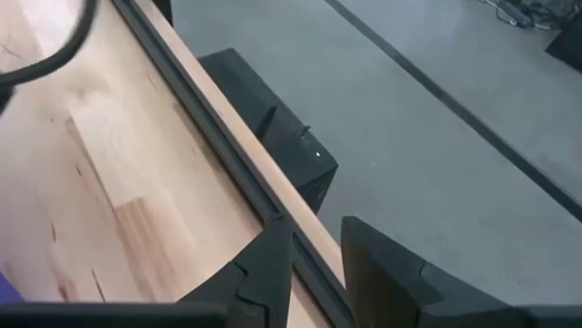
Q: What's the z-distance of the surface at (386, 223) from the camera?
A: 4.3 feet
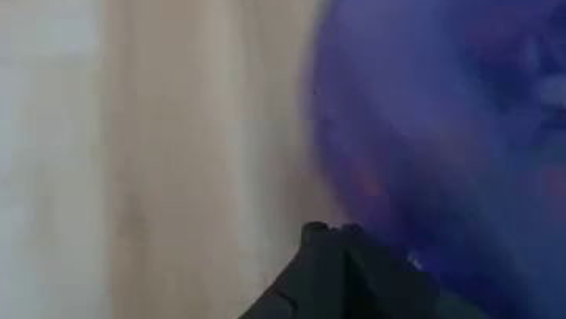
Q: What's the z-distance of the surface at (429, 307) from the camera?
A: 0.2 feet
